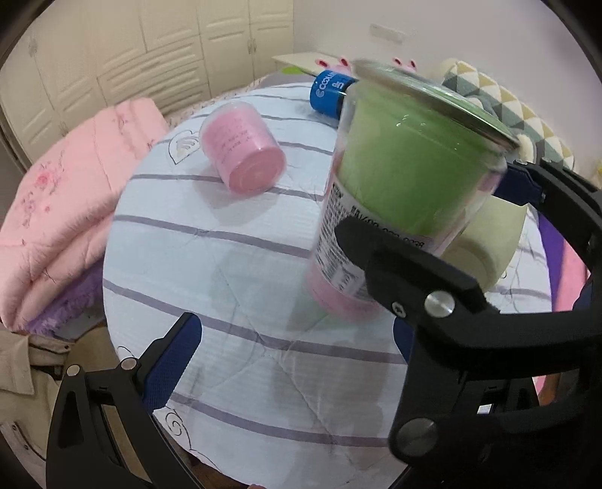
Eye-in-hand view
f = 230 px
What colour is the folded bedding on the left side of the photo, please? The folded bedding on the left is pink.
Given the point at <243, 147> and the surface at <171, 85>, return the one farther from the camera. The surface at <171, 85>
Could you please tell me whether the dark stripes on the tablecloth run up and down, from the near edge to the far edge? No, the stripes run across the tablecloth from side to side rather than from near to far.
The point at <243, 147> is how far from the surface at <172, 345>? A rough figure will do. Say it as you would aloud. Fourteen centimetres
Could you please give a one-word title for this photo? Gripper
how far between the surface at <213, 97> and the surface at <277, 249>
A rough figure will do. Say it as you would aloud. One hundred eighty-nine centimetres
